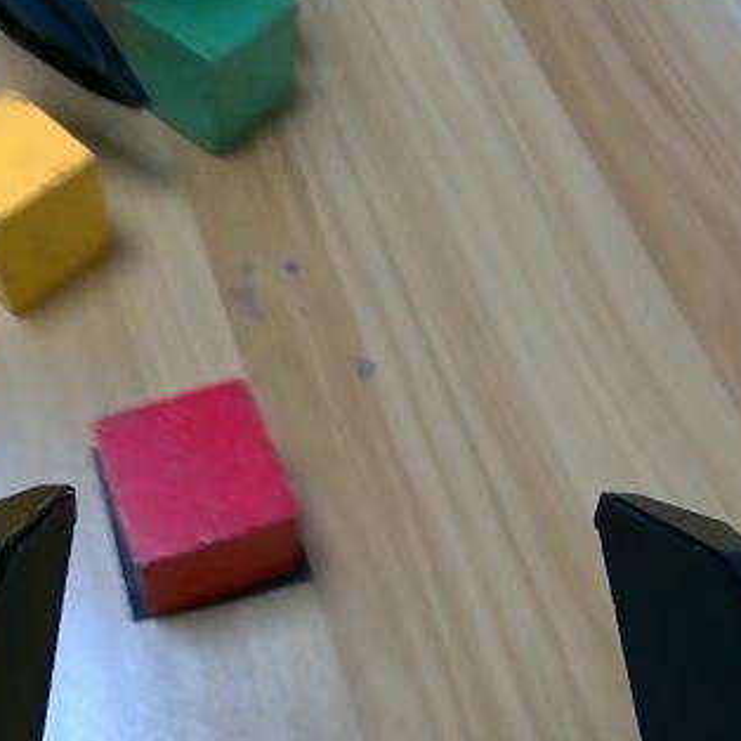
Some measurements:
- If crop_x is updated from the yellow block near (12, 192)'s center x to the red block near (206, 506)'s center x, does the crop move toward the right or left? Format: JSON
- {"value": "right"}
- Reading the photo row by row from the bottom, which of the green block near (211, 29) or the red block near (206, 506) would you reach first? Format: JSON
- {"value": "the red block"}
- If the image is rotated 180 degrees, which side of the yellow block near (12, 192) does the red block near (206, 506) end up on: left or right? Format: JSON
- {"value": "left"}
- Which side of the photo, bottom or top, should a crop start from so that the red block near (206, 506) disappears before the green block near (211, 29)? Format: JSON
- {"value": "bottom"}
